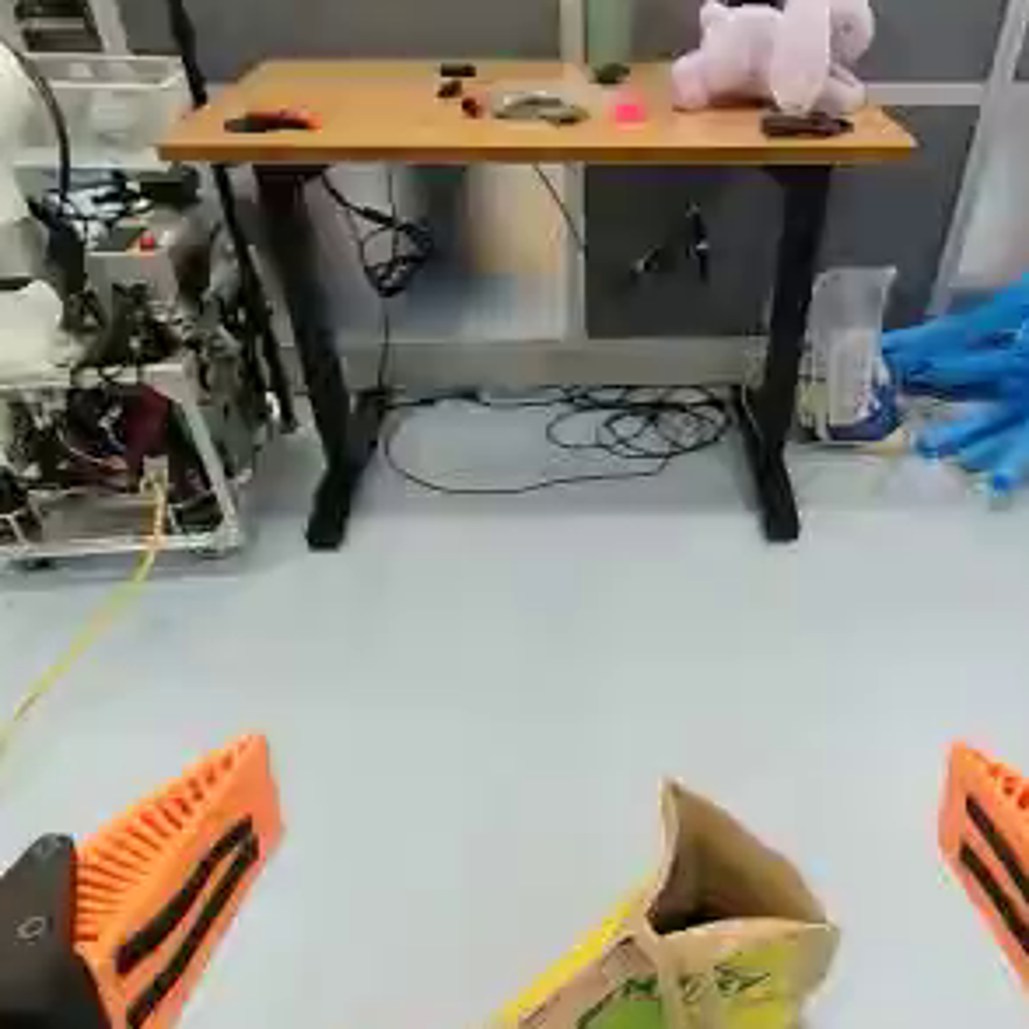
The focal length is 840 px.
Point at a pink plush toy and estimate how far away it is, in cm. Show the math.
Location: (771, 54)
Edges: (703, 34), (870, 41)
Size in pixels = √((870 − 703)² + (41 − 34)²) = 167 px
Physical size ≈ 25.7 cm
Distance from the camera = focal length × physical size ÷ size in pixels = 840 × 25.7 ÷ 167 = 129.3 cm
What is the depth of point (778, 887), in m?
0.783
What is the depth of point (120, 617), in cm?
146.0
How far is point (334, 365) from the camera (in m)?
1.564
